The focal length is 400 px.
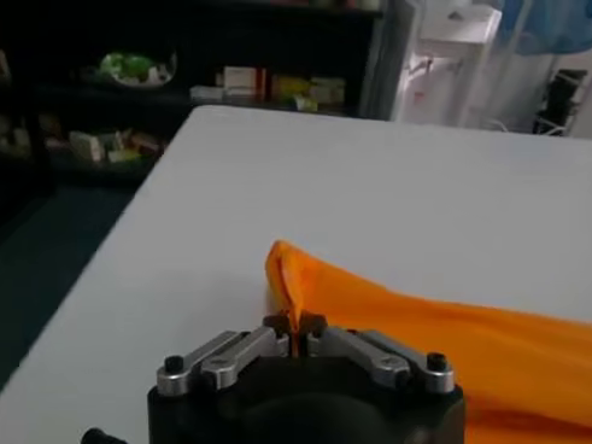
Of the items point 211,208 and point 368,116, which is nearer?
point 211,208

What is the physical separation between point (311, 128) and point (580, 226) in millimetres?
329

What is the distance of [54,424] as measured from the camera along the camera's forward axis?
0.627 feet

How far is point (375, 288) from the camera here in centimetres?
27.6

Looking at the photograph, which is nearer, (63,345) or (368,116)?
(63,345)

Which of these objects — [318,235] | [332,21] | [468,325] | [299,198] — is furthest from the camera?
[332,21]

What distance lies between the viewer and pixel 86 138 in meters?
1.753

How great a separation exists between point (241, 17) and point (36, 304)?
1351mm

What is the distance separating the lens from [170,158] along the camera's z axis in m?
0.441

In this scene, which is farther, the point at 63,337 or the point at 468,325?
the point at 468,325

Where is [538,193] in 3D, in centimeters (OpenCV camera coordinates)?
(26.9, -3.2, 45.4)

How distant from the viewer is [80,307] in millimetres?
254

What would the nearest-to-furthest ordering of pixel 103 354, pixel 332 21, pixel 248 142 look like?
pixel 103 354
pixel 248 142
pixel 332 21

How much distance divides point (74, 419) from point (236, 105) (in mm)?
1560

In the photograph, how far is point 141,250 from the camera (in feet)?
1.010

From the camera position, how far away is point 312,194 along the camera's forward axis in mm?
404

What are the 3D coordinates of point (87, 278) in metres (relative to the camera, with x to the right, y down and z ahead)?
(-0.150, 0.040, 0.276)

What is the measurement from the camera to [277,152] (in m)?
0.479

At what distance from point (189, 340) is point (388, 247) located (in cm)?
18.5

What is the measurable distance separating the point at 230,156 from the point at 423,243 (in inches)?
9.33

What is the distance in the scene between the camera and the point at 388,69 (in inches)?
61.68

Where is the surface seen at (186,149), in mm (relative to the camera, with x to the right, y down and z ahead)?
(-131, -87, 466)

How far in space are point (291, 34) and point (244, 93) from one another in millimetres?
315
